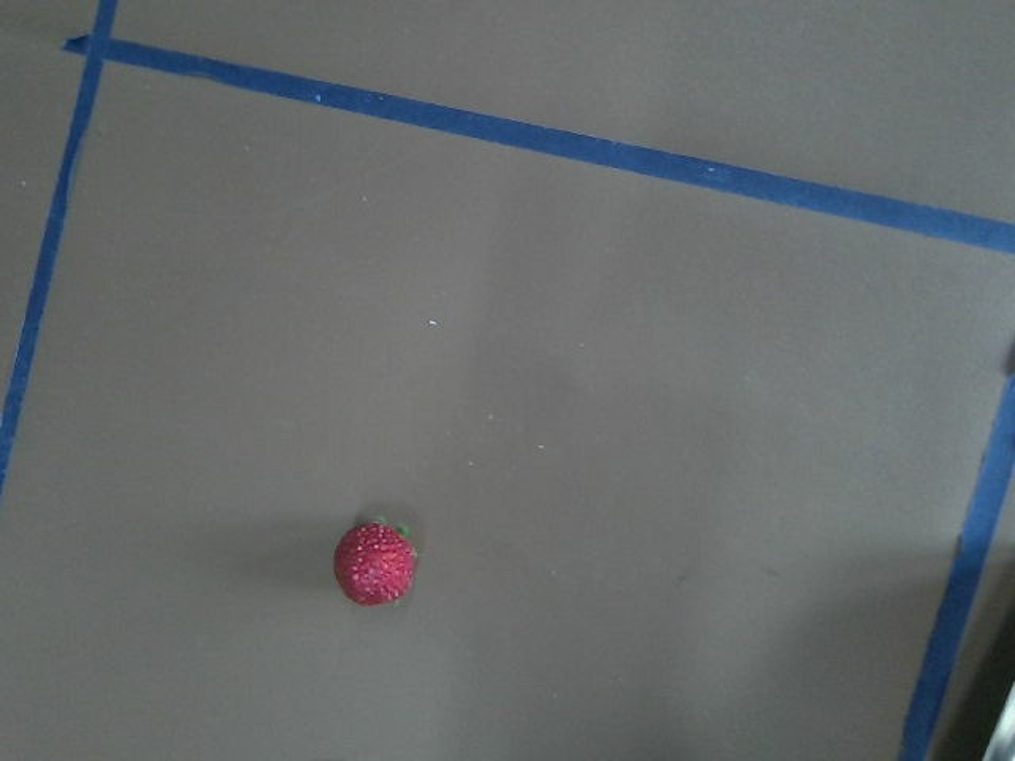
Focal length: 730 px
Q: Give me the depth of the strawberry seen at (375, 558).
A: The strawberry seen at (375, 558) sits about 27.9 centimeters away.
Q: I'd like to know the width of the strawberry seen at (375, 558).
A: My estimate is 3.1 centimeters.
